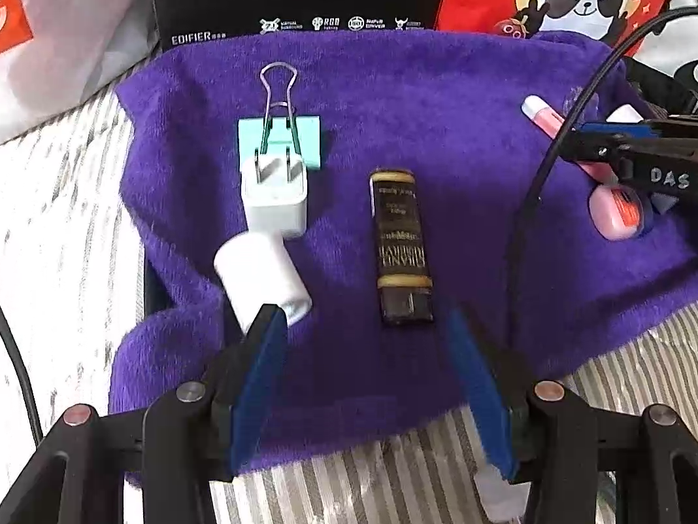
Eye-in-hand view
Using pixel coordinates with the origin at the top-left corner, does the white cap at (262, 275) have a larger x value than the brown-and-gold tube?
no
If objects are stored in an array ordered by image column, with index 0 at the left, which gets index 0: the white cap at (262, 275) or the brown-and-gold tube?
the white cap
